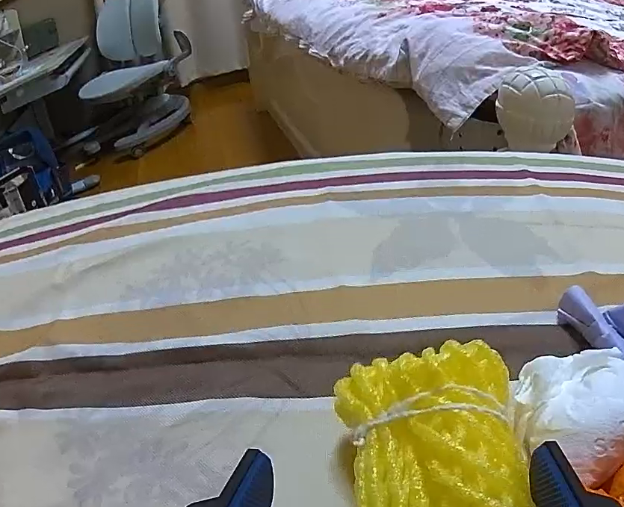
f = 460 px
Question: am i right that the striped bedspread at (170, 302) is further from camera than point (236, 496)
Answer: Yes.

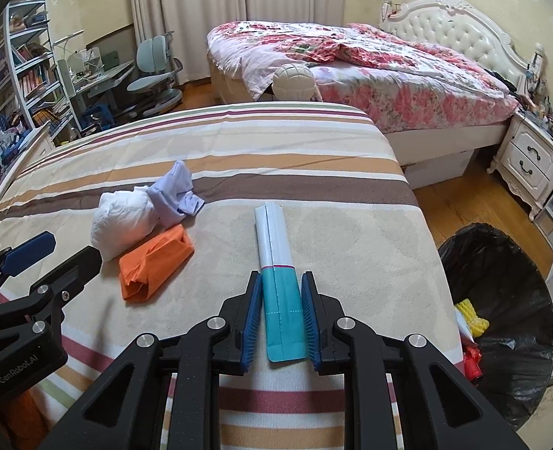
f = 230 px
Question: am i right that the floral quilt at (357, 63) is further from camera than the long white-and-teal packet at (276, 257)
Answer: Yes.

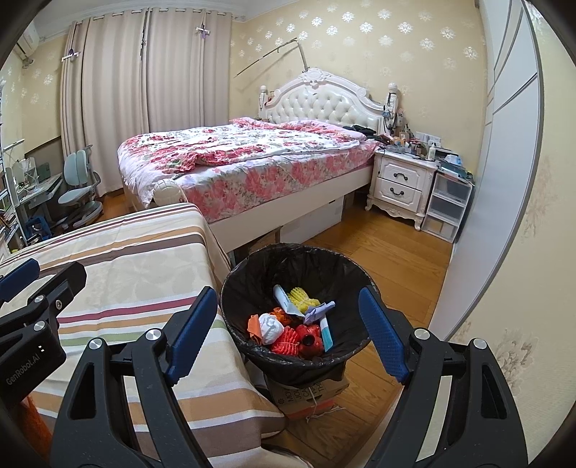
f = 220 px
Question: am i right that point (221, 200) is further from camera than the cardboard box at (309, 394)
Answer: Yes.

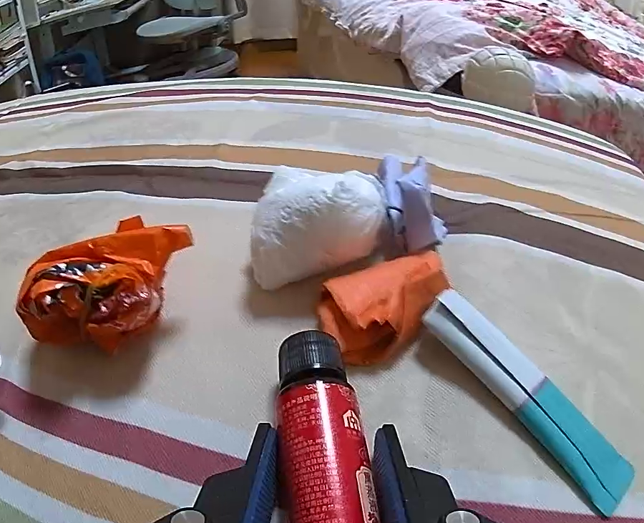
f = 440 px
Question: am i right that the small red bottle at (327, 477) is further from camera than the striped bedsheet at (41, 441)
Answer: No.

